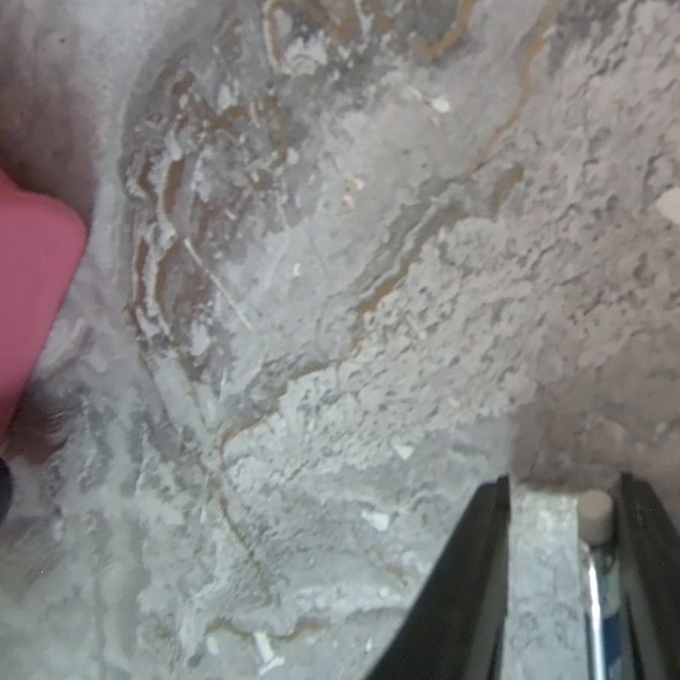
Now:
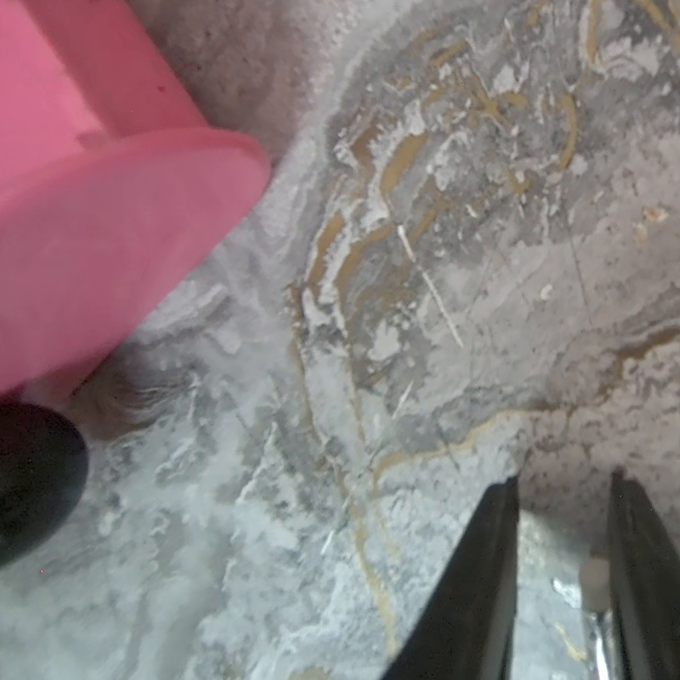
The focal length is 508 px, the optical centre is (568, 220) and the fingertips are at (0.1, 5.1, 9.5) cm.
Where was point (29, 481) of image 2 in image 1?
out of view
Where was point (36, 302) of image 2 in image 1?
out of view
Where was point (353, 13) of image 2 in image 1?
[111, 69]
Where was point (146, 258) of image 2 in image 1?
[16, 308]
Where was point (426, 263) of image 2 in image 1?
[210, 266]
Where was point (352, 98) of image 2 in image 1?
[128, 140]
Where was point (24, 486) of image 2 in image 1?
out of view
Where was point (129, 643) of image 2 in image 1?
[96, 624]
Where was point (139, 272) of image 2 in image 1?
[16, 320]
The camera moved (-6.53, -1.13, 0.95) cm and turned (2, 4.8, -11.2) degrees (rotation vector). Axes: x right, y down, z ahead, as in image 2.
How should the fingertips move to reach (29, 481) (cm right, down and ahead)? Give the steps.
In image 1: out of view, so can't triangulate
Estimated depth ≈ 9.8 cm
Right of the camera ≈ -10.4 cm
Down from the camera ≈ 4.7 cm
From the fingertips = (right, down, depth) - fingertips = (-10.4, 4.7, 9.8) - (0.1, 5.1, 9.5) = (-10.5, -0.4, 0.3) cm
Between the fingers? no
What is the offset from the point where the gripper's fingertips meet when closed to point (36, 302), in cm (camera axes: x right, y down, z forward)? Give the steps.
In image 1: out of view, so can't triangulate
Estimated depth ≈ 8.5 cm
Right of the camera = (x - centre x) × depth / focal length = (36 - 568) × 8.5 / 508 = -8.9 cm
Down from the camera = (y - centre y) × depth / focal length = (302 - 220) × 8.5 / 508 = 1.4 cm
From the fingertips = (right, down, depth) - fingertips = (-8.9, 1.4, 8.5) - (0.1, 5.1, 9.5) = (-9.0, -3.7, -1.0) cm
Between the fingers? no
